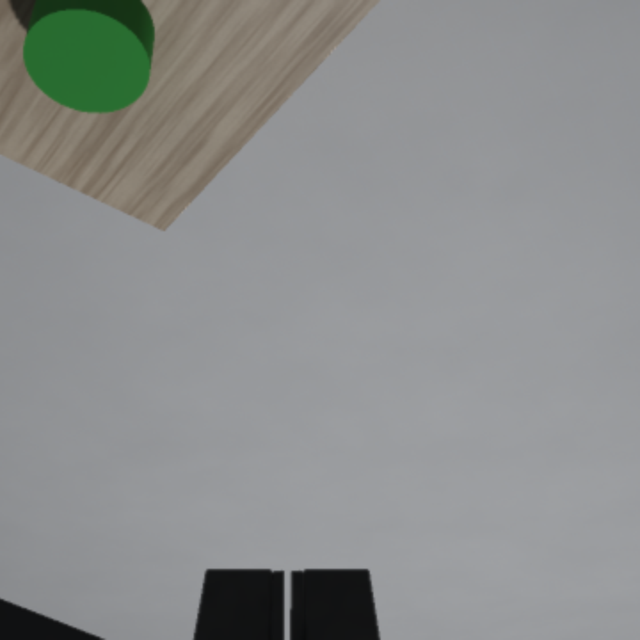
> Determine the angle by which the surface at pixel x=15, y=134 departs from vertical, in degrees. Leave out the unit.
90
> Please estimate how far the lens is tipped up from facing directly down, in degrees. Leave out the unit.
52
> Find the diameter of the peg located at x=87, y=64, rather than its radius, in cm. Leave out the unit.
2.8
